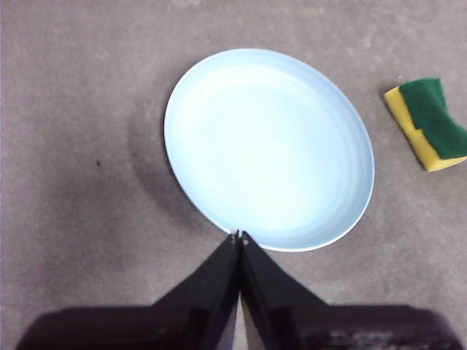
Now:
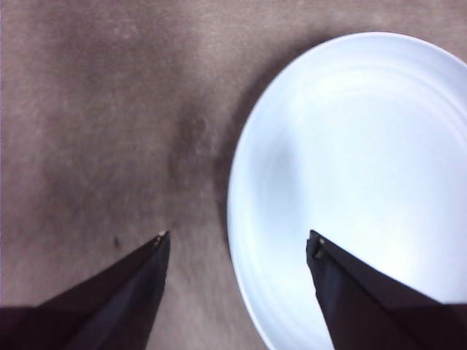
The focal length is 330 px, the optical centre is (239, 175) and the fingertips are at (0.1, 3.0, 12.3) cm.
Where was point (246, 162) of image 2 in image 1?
[178, 120]
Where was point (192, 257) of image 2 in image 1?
[146, 172]
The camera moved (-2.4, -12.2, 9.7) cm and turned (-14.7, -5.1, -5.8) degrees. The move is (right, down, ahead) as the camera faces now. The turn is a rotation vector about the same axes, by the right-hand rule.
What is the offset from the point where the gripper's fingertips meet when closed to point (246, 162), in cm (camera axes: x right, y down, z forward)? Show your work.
In image 1: (178, 120)
Lens distortion: small
With the camera's turn undone = (178, 120) rotated by (14.7, 5.1, 5.8) degrees = (215, 23)
Parallax in y = 23 - 162 = -139 px
Pixels from centre = 23 - 175 = -152 px
Depth = (focal length · move down - pixels from centre · move ahead) / parallax = (330 · (-12.2) - (-152) · 9.7) / (-139) = (-4026 - (-1474.4)) / (-139) = -2551.6 / (-139) = 18.4 cm
Right of the camera = (x - centre x) · depth / focal length = (246 - 239) · 18.4 / 330 = 0.4 cm
Down from the camera = (y - centre y) · depth / focal length = (162 - 175) · 18.4 / 330 = -0.7 cm
Offset = (right, down, depth) - fingertips = (0.4, -0.7, 18.4) - (0.1, 3.0, 12.3) = (0.3, -3.7, 6.1) cm
If I closed now, would that point be between the fingertips? no
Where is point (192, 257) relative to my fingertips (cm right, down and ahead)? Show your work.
In image 1: (146, 172)
Lens distortion: small
With the camera's turn undone = (146, 172) rotated by (14.7, 5.1, 5.8) degrees = (179, 78)
Parallax in y = 78 - 257 = -179 px
Pixels from centre = 78 - 175 = -97 px
Depth = (focal length · move down - pixels from centre · move ahead) / parallax = (330 · (-12.2) - (-97) · 9.7) / (-179) = (-4026 - (-940.9)) / (-179) = -3085.1 / (-179) = 17.2 cm
Right of the camera = (x - centre x) · depth / focal length = (192 - 239) · 17.2 / 330 = -2.4 cm
Down from the camera = (y - centre y) · depth / focal length = (257 - 175) · 17.2 / 330 = 4.3 cm
Offset = (right, down, depth) - fingertips = (-2.4, 4.3, 17.2) - (0.1, 3.0, 12.3) = (-2.5, 1.3, 4.9) cm
If I closed now, would that point be between the fingertips? no
